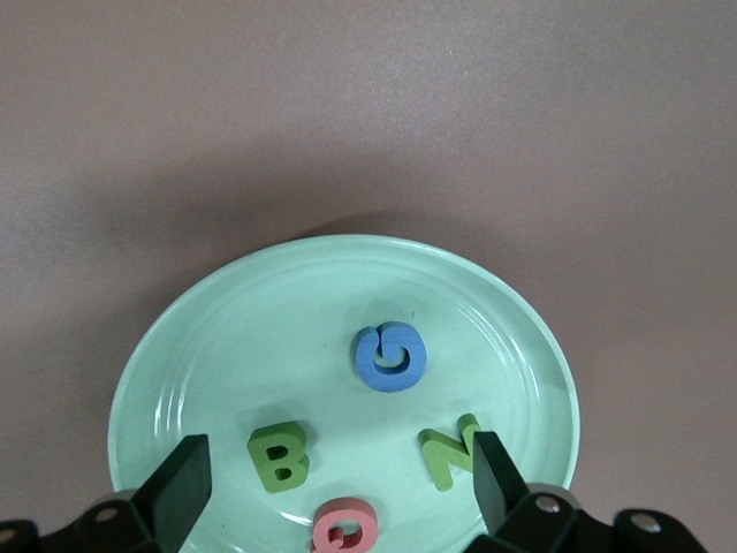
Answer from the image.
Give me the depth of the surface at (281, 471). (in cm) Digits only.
21.0

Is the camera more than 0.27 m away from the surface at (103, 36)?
No.

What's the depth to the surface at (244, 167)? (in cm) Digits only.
17.7

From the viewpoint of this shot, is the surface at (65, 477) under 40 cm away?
Yes.

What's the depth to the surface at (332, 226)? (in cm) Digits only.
18.6

